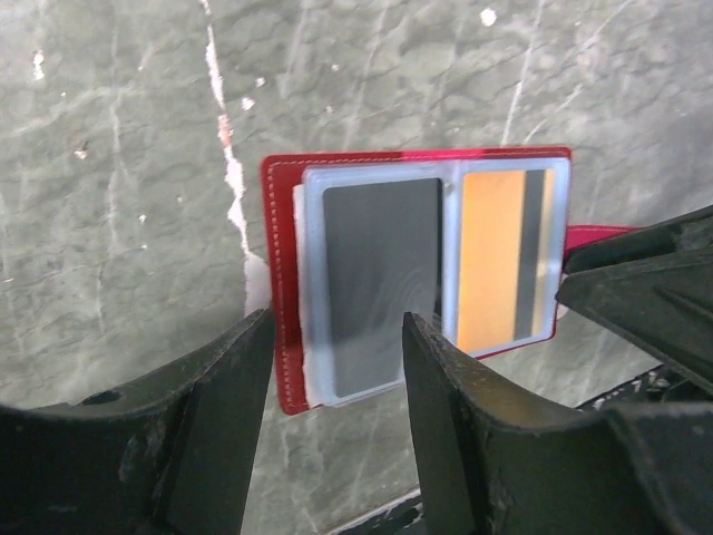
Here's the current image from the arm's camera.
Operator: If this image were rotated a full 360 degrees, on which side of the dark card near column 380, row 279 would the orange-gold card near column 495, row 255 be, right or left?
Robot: right
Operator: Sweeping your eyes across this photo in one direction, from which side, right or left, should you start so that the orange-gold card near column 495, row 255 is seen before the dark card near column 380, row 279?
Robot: right
